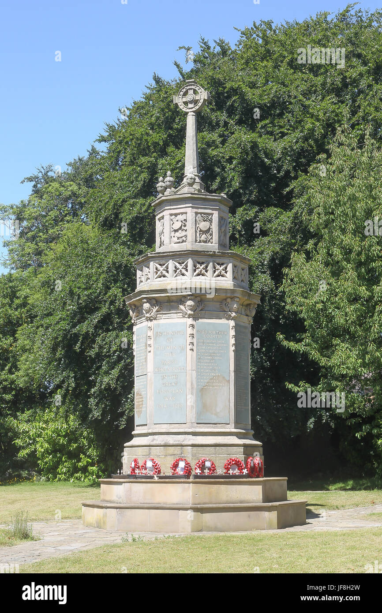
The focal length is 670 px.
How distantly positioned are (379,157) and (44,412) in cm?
2253

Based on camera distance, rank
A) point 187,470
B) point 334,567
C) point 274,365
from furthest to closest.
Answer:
point 274,365 > point 187,470 > point 334,567

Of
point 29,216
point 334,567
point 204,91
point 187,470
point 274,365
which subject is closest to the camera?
point 334,567

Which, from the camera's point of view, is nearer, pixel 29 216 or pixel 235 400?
pixel 235 400

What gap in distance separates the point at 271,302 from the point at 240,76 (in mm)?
10627

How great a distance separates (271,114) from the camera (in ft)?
95.8

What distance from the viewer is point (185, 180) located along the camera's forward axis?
17.4 metres

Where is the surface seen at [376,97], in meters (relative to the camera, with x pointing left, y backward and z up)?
(-7.67, -27.72, 8.63)

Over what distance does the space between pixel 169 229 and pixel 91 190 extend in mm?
15366

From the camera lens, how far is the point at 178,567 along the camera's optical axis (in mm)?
8930

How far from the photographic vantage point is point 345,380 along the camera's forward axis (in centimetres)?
2291

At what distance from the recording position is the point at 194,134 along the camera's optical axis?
59.4 ft

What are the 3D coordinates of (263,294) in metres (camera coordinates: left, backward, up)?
(-2.71, -25.08, 0.45)

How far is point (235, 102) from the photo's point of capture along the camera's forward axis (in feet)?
95.0

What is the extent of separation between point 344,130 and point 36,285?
19.4 m

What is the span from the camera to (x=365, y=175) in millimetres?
22984

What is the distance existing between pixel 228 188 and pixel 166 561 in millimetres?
19898

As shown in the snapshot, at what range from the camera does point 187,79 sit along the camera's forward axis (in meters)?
32.2

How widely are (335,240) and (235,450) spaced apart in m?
10.5

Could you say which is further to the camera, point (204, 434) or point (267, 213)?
point (267, 213)

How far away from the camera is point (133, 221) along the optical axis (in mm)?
28922

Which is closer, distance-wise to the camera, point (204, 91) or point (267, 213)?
point (204, 91)

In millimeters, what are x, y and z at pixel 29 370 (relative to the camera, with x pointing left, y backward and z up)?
(8308, -34562, -3284)
